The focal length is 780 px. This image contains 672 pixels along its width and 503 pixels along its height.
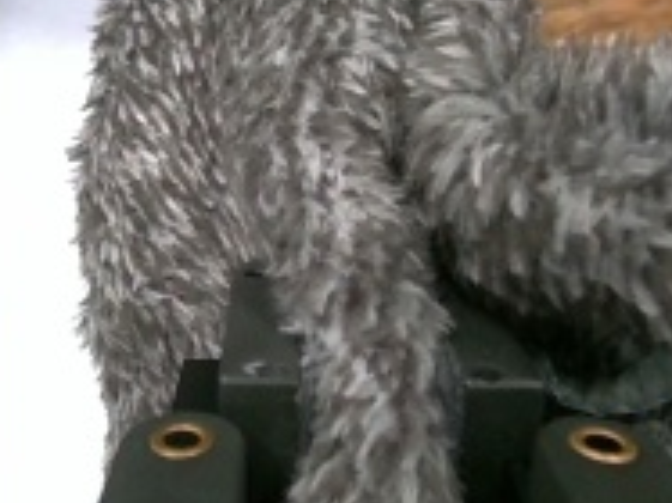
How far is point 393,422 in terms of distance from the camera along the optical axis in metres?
0.07

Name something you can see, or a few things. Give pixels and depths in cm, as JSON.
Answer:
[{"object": "grey cloth", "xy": [300, 167], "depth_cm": 8.9}]

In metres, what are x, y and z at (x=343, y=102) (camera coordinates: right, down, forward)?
(0.001, -0.017, 0.091)

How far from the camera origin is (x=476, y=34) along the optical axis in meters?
0.10

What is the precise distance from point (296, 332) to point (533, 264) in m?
0.03

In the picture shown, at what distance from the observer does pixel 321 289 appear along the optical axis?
8.2cm

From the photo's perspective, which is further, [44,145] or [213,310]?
[44,145]

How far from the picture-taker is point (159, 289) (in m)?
0.10

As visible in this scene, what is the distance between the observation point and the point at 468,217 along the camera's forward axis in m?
0.09

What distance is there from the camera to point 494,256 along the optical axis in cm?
8.8

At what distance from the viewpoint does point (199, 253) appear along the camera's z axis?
10.0 centimetres

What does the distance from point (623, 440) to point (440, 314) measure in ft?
0.07

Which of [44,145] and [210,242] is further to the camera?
[44,145]

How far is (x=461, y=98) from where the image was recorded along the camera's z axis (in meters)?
0.09

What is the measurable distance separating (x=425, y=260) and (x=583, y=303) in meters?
0.02

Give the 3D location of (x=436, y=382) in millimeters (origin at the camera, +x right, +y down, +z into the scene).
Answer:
(10, 13, 77)

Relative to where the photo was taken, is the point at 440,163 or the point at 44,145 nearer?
the point at 440,163

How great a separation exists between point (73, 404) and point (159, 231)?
115 millimetres
